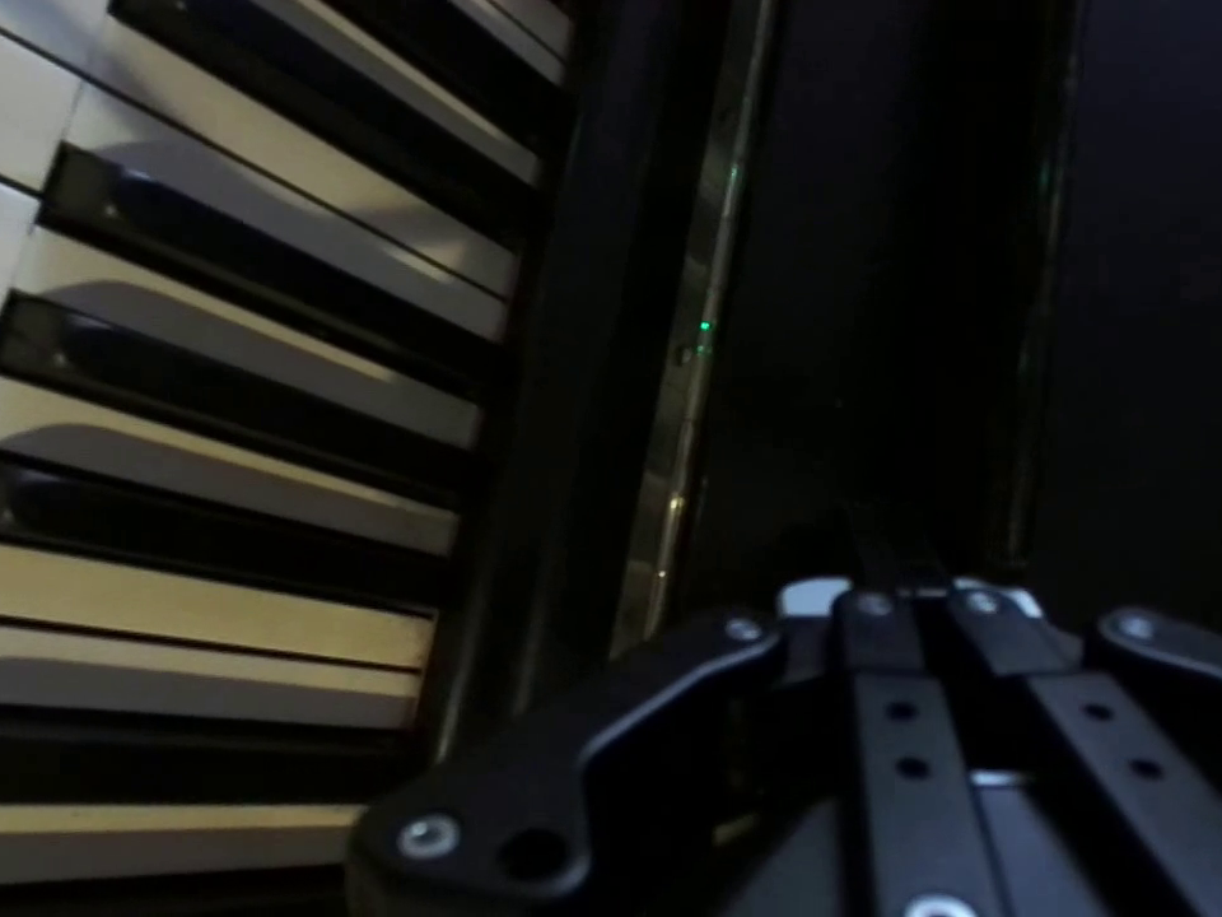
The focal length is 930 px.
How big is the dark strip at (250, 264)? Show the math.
Physical span ~ 9.8 cm
Edge pixels: (50, 181), (503, 369)
Span in pixels = sqrt((503 - 50)**2 + (369 - 181)**2) = 490 px
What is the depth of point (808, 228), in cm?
20.8
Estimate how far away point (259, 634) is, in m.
0.188
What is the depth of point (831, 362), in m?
0.199
